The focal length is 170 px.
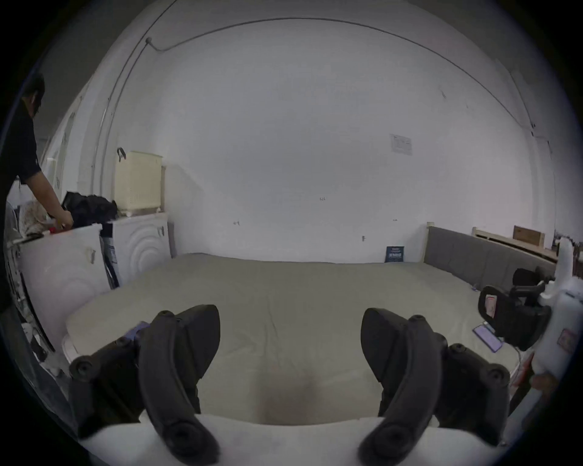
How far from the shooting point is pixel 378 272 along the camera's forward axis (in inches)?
39.95

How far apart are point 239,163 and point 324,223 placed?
2.571 ft

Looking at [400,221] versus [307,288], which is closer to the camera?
[307,288]

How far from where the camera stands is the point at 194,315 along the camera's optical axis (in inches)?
2.95

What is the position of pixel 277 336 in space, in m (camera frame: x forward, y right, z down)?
(0.483, -0.046, 0.327)

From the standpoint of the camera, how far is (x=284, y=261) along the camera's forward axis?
1223mm

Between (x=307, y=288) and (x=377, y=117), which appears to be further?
(x=377, y=117)

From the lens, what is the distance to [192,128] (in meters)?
1.160

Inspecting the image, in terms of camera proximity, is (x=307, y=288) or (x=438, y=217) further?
(x=438, y=217)

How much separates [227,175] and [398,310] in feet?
4.520

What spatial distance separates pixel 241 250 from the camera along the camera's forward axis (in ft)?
4.266

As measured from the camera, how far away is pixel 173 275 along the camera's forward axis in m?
0.824

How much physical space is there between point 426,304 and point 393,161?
42.37 inches

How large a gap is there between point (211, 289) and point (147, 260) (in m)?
0.657

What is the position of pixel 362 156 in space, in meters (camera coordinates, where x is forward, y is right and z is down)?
(1.155, 0.533, -0.590)

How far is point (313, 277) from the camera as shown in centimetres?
96.8

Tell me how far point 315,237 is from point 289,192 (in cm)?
38.1

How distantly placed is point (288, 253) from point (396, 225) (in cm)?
88.7

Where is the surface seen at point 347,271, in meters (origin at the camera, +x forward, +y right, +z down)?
(1.046, 0.357, 0.241)

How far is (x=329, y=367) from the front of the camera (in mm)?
362

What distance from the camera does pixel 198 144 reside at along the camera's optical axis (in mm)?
1186
